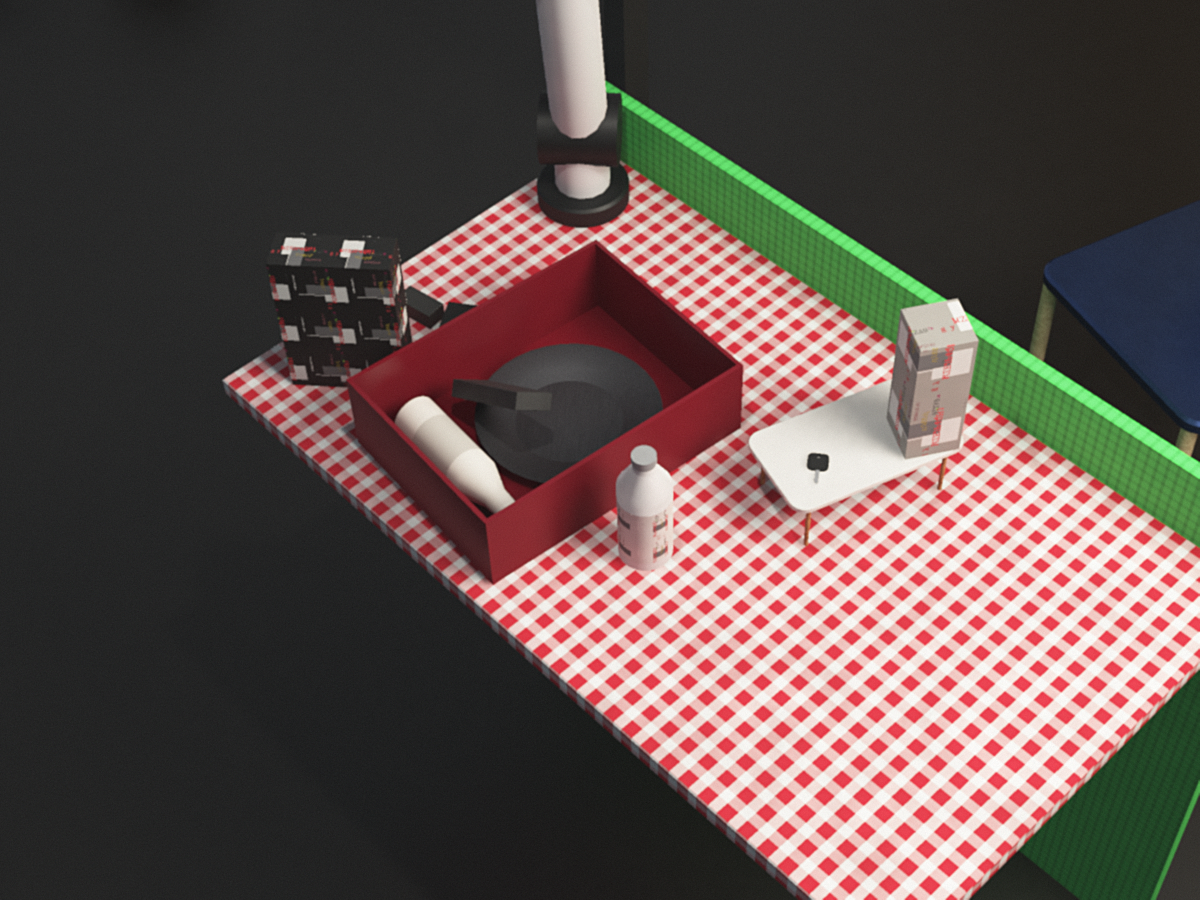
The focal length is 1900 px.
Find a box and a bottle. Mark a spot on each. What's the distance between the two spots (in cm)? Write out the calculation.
Box: pixel (502, 395), depth ≈ 237.1 cm
Bottle: pixel (644, 512), depth ≈ 223.7 cm
Gap across the image ≈ 22.5 cm
Depth gap = 237.1 − 223.7 = 13.4 cm
Straight-line distance = √(gap across the image² + depth gap²) = √(22.5² + 13.4²) = 26.2 cm
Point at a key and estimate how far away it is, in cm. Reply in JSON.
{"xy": [817, 464], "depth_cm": 230.8}
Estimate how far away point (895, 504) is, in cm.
238.1
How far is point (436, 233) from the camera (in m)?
4.064
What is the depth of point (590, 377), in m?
2.524
